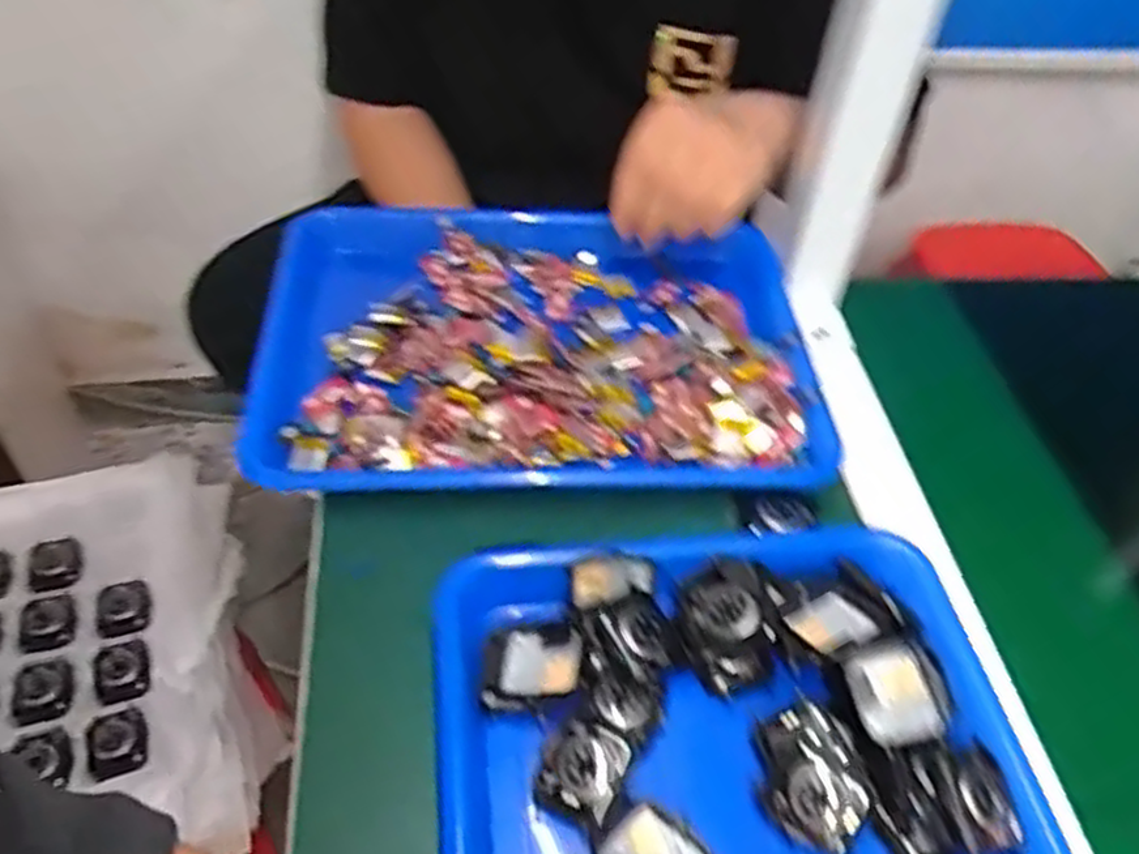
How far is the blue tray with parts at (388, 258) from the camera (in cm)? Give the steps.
Opposite edges: (238, 425), (834, 425)
Real span ≈ 37.4 cm
Span in the image = 834 - 238 = 596 px
Focal length ≈ 910 px
Depth = focal length * real span / span in the image = 910 * 37.4 / 596 = 57.1 cm
